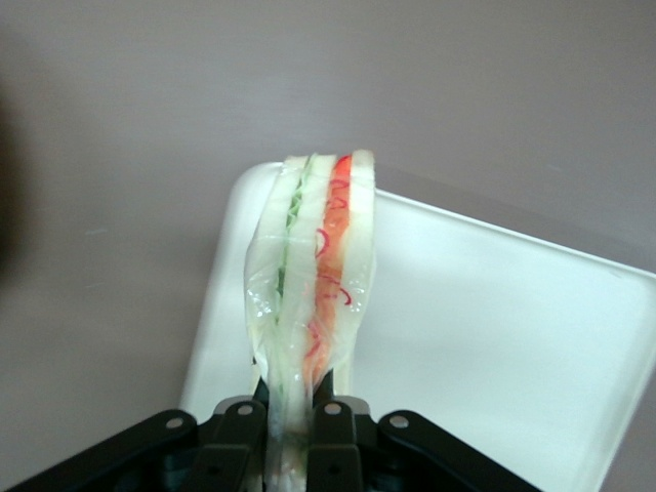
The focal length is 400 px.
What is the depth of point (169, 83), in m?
0.29
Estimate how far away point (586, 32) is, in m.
0.31
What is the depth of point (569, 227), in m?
0.33
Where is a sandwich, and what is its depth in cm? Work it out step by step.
Location: (308, 298)
Opposite edges: (246, 320), (361, 320)
Size in pixels = 361 − 246 = 115 px
Actual size ≈ 4.2 cm
Depth = focal length × actual size ÷ size in pixels = 400 × 4.2 ÷ 115 = 14.6 cm
